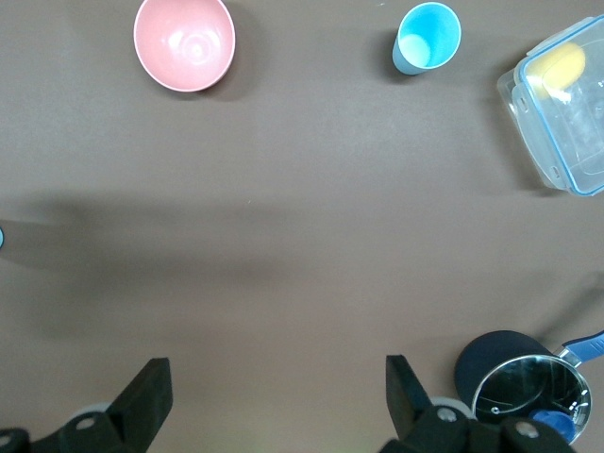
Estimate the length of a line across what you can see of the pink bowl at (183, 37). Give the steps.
Actual size ≈ 13.2 cm
Opposite edges: (135, 45), (234, 45)
Size in the image = 234 − 135 = 99 px
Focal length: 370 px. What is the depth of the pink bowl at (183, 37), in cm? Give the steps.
Distance = focal length × actual size ÷ size in the image = 370 × 13.2 ÷ 99 = 49.3 cm
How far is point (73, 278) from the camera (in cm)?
60.1
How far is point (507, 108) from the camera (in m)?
0.53
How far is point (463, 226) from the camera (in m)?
0.57
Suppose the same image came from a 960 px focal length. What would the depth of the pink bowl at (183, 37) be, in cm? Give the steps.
Distance = focal length × actual size ÷ size in the image = 960 × 13.2 ÷ 99 = 128.0 cm
